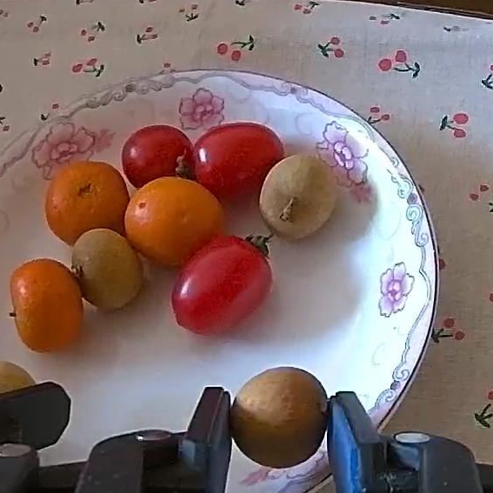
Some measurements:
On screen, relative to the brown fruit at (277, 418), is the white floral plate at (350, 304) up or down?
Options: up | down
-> up
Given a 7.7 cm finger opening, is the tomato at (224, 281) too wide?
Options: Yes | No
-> No
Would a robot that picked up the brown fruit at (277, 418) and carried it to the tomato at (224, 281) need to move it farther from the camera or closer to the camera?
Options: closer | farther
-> farther
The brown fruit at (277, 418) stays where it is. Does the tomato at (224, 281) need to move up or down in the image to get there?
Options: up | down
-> down
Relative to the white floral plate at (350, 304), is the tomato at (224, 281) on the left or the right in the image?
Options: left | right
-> left
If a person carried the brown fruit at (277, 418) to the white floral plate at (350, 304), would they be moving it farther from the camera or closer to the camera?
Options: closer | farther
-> farther
